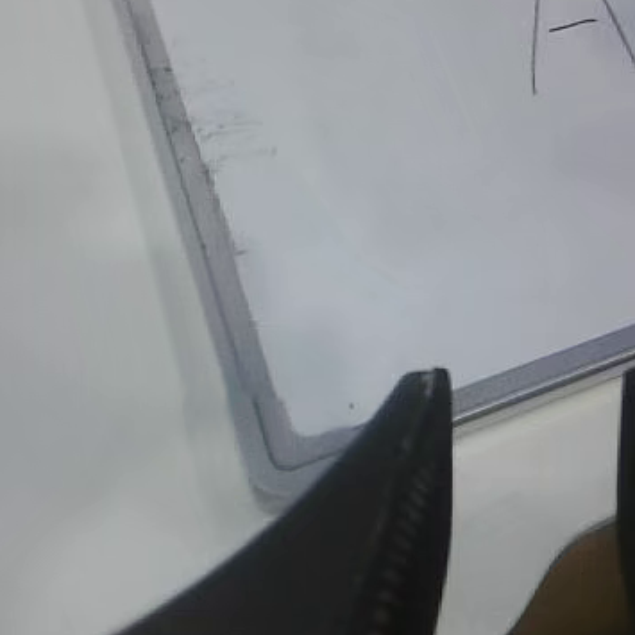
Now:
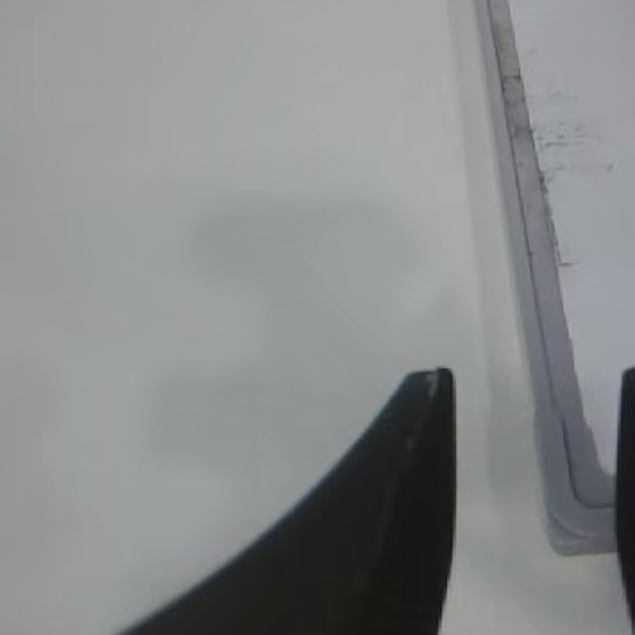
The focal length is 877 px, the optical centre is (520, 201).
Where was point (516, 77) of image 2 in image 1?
[166, 69]
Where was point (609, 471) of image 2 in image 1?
[306, 435]
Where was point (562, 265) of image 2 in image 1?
[238, 253]
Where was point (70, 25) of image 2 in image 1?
out of view
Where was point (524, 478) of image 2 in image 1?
[224, 459]
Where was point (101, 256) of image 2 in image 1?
out of view
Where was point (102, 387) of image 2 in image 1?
out of view
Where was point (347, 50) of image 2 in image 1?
out of view
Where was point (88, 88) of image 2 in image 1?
out of view
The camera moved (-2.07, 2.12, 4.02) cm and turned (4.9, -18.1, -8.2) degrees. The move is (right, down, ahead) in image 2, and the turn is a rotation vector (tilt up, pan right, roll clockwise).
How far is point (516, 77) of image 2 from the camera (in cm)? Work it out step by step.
Same point in image 1: (166, 69)
Lens distortion: small
With the camera's turn undone = (166, 69) rotated by (-4.9, 18.1, 8.2) degrees = (477, 125)
Disparity in y = 125 - 77 = 48 px
Pixels from centre = 125 - 201 = -76 px
Depth = (focal length * move down - pixels from centre * move ahead) / disparity = (877 * 2.12 - (-76) * 4.02) / 48 = (1859.24 - (-305.52)) / 48 = 2164.76 / 48 = 45.1 cm
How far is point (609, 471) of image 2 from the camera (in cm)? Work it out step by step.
Same point in image 1: (306, 435)
Lens distortion: small
With the camera's turn undone = (306, 435) rotated by (-4.9, 18.1, 8.2) degrees = (548, 495)
Disparity in x = 548 - 609 = -61 px
Pixels from centre = 548 - 520 = 28 px
Depth = (focal length * move right - pixels from centre * move ahead) / disparity = (877 * (-2.07) - 28 * 4.02) / (-61) = (-1815.39 - 112.56) / (-61) = -1927.95 / (-61) = 31.6 cm
